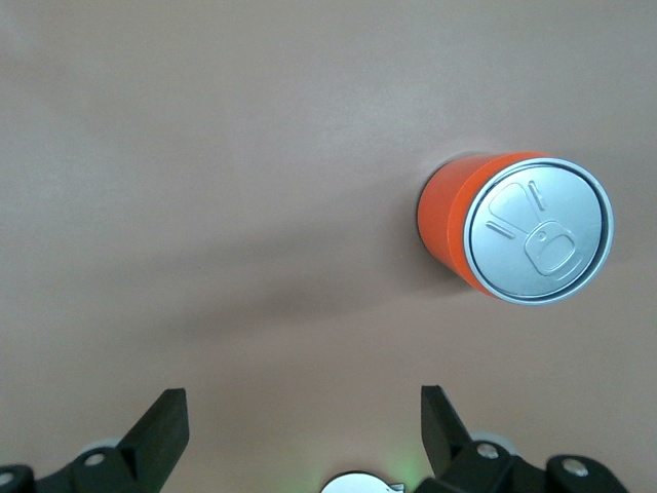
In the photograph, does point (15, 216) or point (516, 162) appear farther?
point (15, 216)

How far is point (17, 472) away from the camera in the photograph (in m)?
0.10

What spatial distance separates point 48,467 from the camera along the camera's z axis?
2.395 feet

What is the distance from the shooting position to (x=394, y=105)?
1.962 ft

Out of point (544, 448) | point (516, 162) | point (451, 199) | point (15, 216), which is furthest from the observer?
point (544, 448)

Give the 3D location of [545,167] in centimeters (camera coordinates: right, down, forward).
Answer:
(22.9, -8.6, 42.1)

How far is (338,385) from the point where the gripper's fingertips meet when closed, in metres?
0.56

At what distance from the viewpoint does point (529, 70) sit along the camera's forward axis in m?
0.59

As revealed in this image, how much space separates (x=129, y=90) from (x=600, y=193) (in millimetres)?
644

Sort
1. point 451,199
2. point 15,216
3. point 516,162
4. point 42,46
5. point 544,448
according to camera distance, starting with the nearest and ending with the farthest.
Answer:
point 516,162 < point 451,199 < point 42,46 < point 15,216 < point 544,448

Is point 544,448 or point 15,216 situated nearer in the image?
point 15,216

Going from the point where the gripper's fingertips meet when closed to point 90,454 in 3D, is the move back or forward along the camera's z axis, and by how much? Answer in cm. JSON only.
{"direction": "back", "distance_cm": 5.8}

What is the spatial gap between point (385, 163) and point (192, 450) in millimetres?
612

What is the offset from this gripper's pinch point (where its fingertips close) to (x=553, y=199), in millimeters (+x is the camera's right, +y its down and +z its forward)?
(252, -112, 264)

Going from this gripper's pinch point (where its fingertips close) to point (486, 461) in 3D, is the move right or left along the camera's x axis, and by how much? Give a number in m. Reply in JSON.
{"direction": "right", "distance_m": 0.050}

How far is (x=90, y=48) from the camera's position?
1.916 feet

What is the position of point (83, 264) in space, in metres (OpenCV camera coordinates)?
(-0.409, 0.027, 0.651)

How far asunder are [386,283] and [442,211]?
19.4 cm

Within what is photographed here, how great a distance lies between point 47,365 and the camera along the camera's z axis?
0.69 metres

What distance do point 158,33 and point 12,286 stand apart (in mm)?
478

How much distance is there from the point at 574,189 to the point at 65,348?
2.636 feet

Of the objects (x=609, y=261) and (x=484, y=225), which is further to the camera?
(x=609, y=261)

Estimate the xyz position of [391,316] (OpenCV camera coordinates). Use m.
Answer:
(0.101, 0.115, 0.666)

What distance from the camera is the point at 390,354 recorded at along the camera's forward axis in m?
0.68

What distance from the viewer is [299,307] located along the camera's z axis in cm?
66.4

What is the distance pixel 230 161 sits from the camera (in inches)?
24.27

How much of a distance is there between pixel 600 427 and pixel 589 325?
20.0 cm
